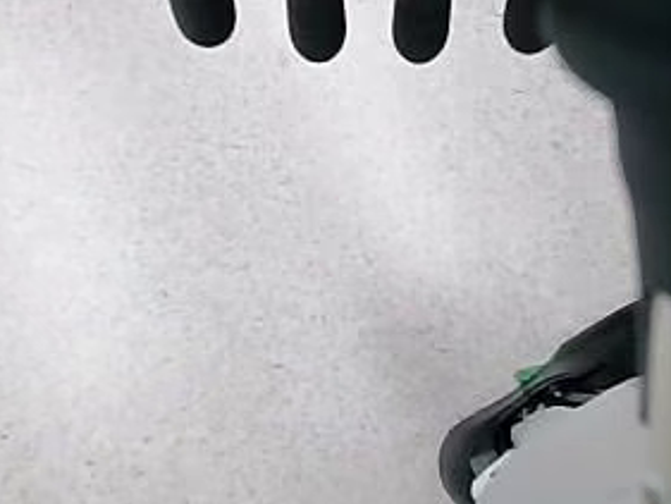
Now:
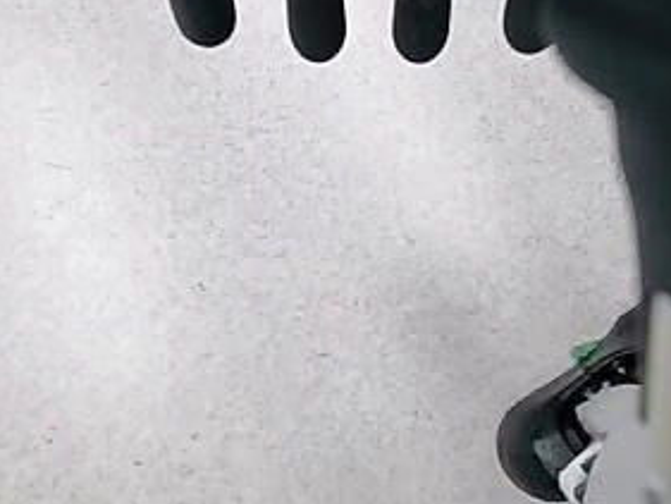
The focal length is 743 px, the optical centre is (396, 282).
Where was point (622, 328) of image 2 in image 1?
[564, 354]
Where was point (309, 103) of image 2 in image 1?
[280, 123]
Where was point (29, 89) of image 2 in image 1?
[11, 93]
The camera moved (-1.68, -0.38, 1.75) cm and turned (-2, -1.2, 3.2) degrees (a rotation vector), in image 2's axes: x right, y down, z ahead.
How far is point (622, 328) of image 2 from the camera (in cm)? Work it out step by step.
In image 1: (564, 354)
Lens distortion: small
Corrected for the turn = (564, 354) rotated by (2, 1.2, -3.2) degrees = (583, 318)
Disparity in x = 583 - 622 = -39 px
Pixels from centre = 583 - 396 = 187 px
Depth = (focal length × move right - pixels from centre × move ahead) / disparity = (743 × (-1.68) - 187 × 1.75) / (-39) = (-1248.24 - 327.25) / (-39) = -1575.49 / (-39) = 40.4 cm
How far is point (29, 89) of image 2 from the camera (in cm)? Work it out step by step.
In image 1: (11, 93)
Lens distortion: small
Corrected for the turn = (11, 93) rotated by (2, 1.2, -3.2) degrees = (17, 89)
Disparity in x = 17 - 29 = -12 px
Pixels from centre = 17 - 396 = -379 px
Depth = (focal length × move right - pixels from centre × move ahead) / disparity = (743 × (-1.68) - (-379) × 1.75) / (-12) = (-1248.24 - (-663.25)) / (-12) = -584.99 / (-12) = 48.7 cm
